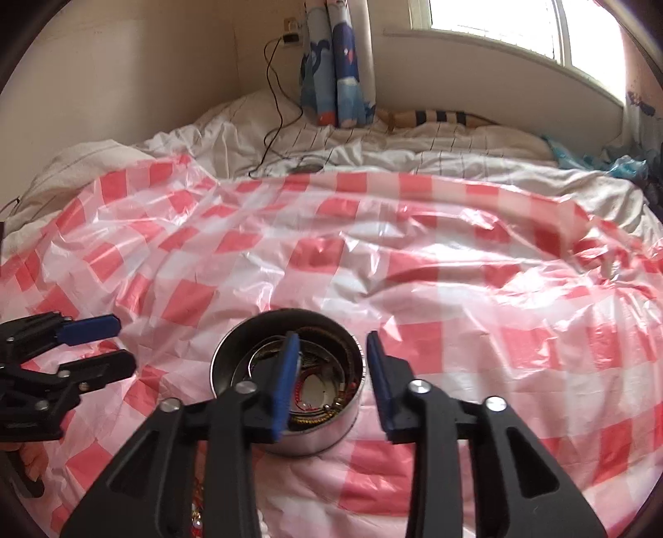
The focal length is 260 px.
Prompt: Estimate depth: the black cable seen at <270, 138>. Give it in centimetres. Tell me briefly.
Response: Maybe 64.9cm.

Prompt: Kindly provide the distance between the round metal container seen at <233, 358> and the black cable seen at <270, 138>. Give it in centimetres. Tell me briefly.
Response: That's roughly 68.1cm.

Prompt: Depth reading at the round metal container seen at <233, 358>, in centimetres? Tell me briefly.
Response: Roughly 16.6cm.

